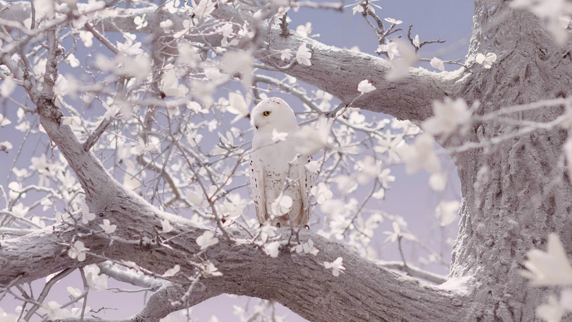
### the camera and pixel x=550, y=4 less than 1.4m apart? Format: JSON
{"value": true}

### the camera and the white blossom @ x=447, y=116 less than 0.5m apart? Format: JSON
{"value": false}

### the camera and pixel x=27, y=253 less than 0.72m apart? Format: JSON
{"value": false}

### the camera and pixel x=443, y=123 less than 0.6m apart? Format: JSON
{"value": false}

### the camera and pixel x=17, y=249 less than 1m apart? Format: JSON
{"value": false}

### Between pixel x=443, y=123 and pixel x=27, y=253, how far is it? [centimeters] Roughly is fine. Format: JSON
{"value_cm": 106}

